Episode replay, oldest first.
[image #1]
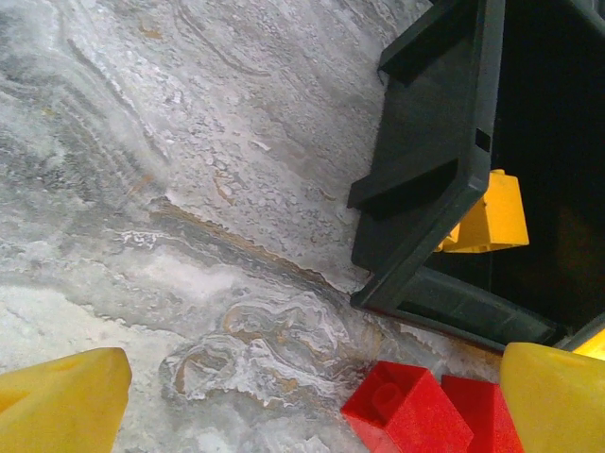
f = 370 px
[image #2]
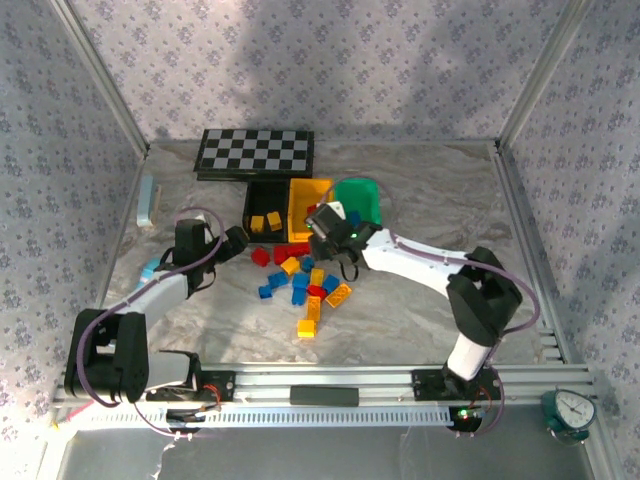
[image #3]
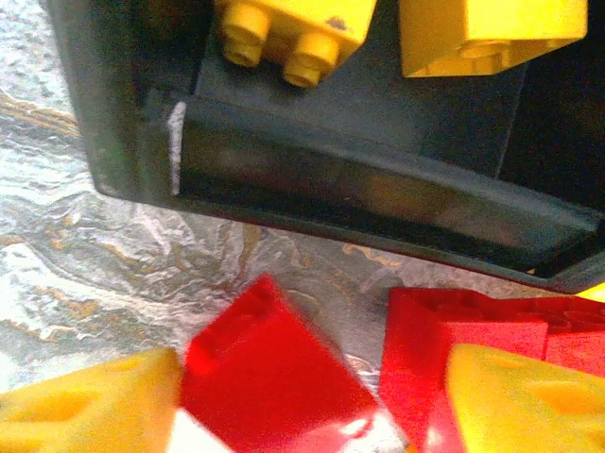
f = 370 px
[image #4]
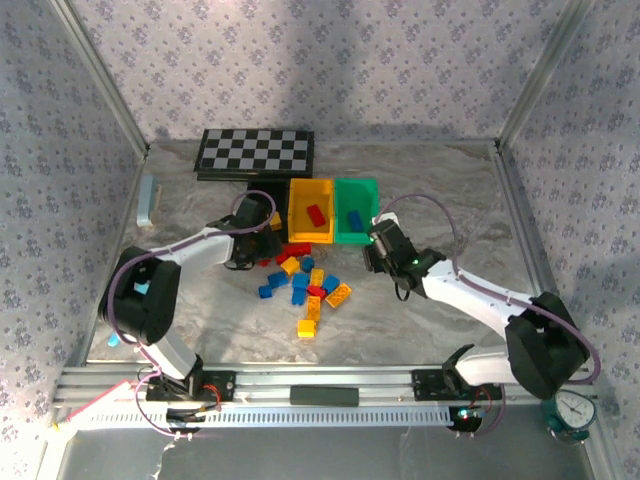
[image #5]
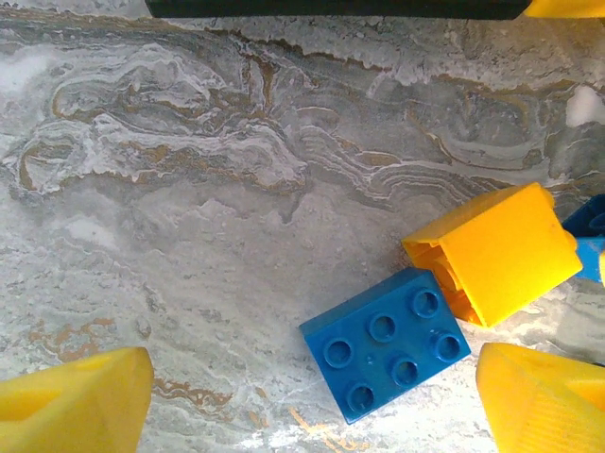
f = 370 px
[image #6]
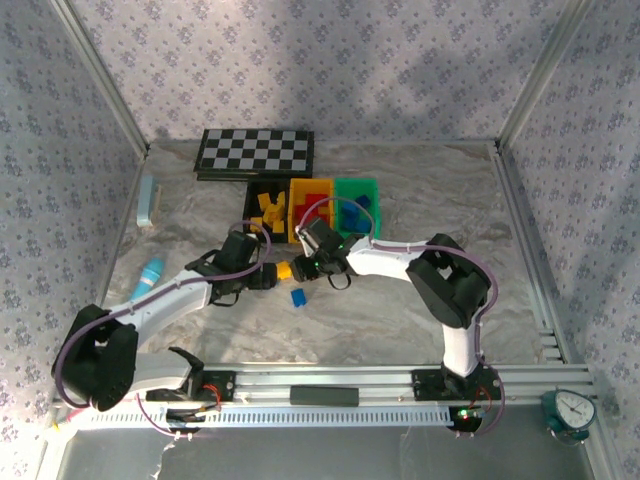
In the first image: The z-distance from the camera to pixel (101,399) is 8.3 centimetres.
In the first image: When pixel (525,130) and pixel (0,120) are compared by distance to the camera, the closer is pixel (0,120).
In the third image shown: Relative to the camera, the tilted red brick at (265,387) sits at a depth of 8.3 centimetres.
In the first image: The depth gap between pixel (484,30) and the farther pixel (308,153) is 4.5 centimetres.
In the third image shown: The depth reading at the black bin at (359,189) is 7.5 centimetres.
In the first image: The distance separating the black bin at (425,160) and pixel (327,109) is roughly 7.7 centimetres.
